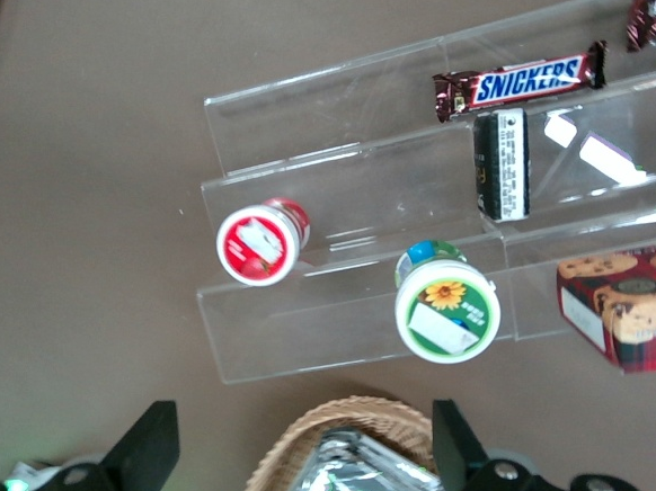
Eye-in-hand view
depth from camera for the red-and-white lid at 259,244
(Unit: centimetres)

29.7 centimetres

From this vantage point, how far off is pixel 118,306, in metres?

0.512 metres

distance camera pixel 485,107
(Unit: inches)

15.0 inches

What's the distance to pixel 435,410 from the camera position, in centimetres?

12.8 centimetres

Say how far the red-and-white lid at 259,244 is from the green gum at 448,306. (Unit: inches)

5.3 inches

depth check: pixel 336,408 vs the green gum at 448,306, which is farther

pixel 336,408

